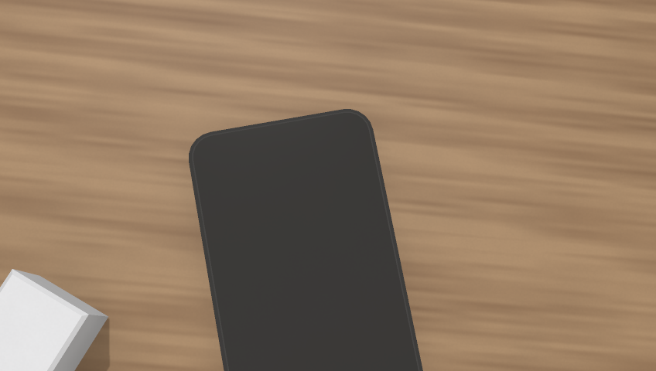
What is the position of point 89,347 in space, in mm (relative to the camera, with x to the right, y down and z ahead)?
(-90, 61, 316)

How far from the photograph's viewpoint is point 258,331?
12.31 inches

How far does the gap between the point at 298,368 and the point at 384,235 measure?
2.36 inches

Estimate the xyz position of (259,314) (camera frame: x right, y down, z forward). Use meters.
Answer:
(-0.026, 0.048, 0.314)

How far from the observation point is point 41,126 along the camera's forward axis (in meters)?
0.33

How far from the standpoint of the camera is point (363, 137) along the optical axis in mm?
328

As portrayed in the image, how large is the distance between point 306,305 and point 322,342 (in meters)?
0.01

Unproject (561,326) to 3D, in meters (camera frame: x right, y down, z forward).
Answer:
(0.092, 0.055, 0.328)

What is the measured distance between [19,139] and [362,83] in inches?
5.42

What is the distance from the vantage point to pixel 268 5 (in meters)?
0.34

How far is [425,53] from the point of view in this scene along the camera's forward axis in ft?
1.13

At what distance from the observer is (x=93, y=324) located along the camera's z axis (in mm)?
300

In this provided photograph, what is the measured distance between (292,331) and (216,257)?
0.04 m

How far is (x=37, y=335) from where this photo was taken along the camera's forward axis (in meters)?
0.28

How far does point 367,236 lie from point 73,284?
0.374 feet

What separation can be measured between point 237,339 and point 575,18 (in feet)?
0.63

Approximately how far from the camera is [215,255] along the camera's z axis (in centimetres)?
31.7

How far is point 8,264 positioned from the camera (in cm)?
32.0
